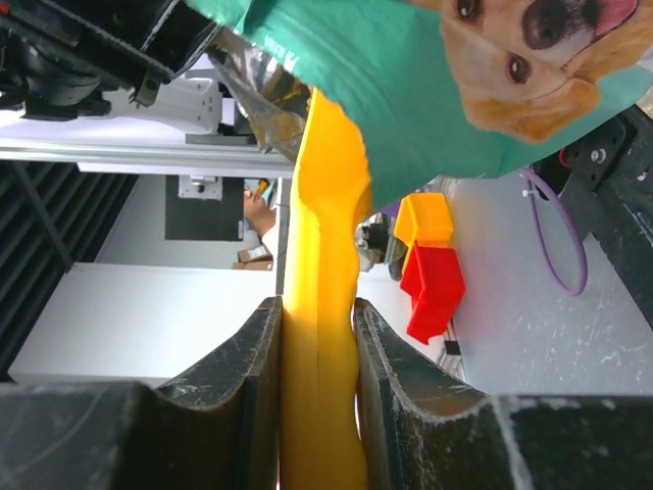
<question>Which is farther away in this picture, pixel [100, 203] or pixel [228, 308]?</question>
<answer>Pixel [100, 203]</answer>
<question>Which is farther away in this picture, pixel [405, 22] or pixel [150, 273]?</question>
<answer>Pixel [150, 273]</answer>
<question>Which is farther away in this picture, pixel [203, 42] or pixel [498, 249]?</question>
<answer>Pixel [498, 249]</answer>
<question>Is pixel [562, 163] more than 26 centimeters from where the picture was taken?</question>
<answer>Yes</answer>
